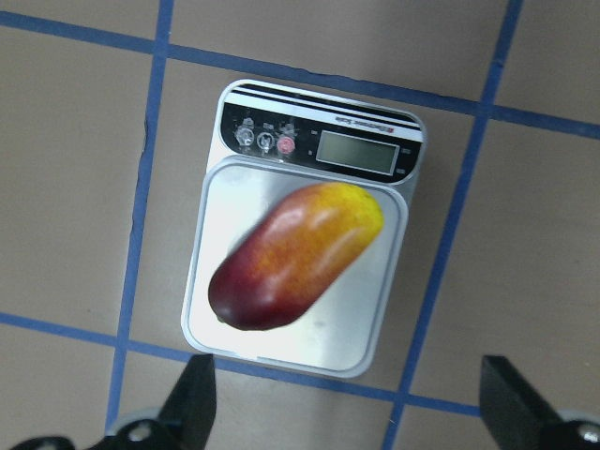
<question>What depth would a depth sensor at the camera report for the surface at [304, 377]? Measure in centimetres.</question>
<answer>37 centimetres.</answer>
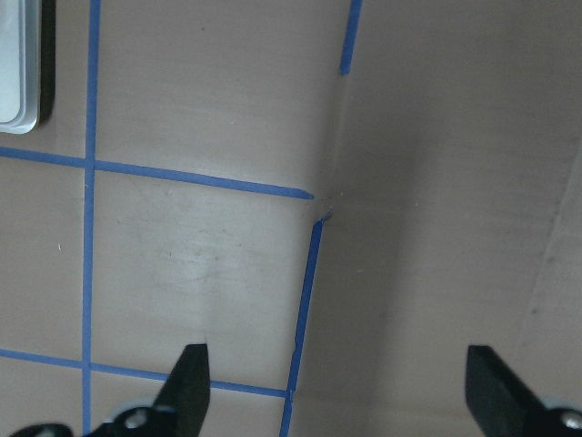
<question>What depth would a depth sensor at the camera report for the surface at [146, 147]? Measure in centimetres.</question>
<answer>42 centimetres.</answer>
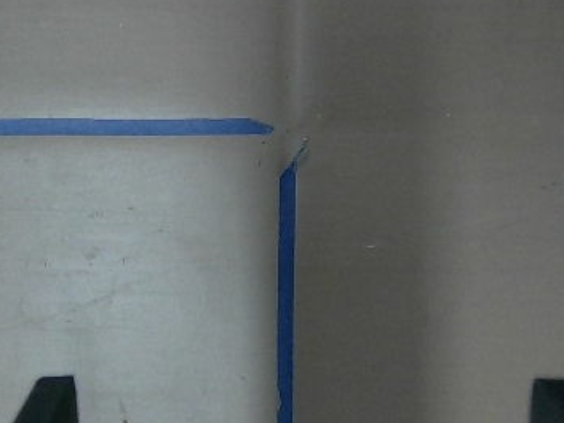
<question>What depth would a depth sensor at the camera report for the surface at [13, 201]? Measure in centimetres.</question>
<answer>45 centimetres.</answer>
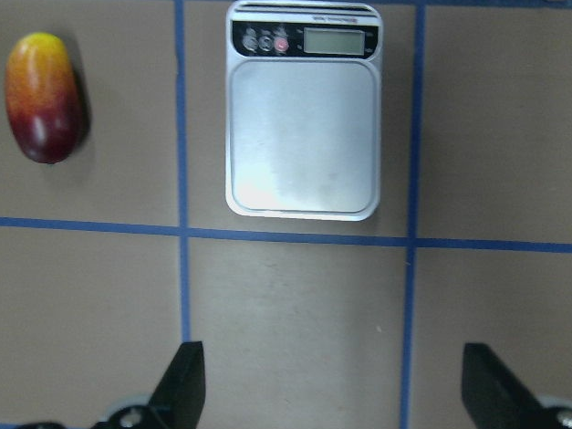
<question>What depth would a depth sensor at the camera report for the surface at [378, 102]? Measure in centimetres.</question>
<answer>40 centimetres.</answer>
